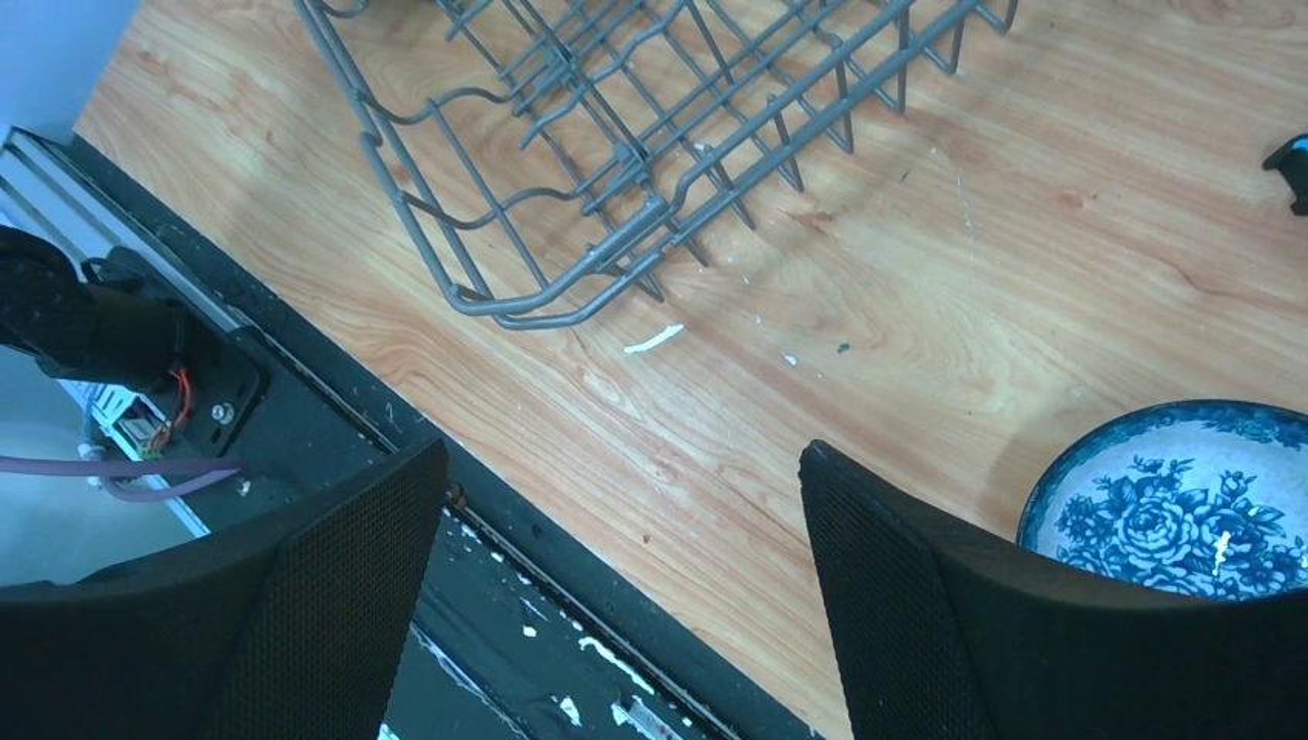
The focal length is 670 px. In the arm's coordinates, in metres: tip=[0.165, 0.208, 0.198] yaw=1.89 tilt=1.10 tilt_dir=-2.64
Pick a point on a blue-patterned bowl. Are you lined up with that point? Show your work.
Blue-patterned bowl: at (1169, 500)
Where the gripper would land, going straight down: (768, 478)
Gap right in the image ≈ 0.155 m
Gap up in the image ≈ -0.011 m
Image right, in the arm's axes = (cos(yaw), sin(yaw)) = (cos(1.89), sin(1.89)) = (-0.314, 0.949)
Image up, in the arm's axes = (-sin(yaw), cos(yaw)) = (-0.949, -0.314)
Move = gap right × image right + gap up × image up = 0.155 × (-0.314, 0.949) + (-0.011) × (-0.949, -0.314) = (-0.038, 0.151) m
Target = tip + move = (0.165, 0.208) + (-0.038, 0.151) = (0.127, 0.359) m
Distance to move = √((-0.038)² + 0.151²) = 0.156 m
Lined up (within 0.02 m)? 0.156 ≥ 0.02, so no
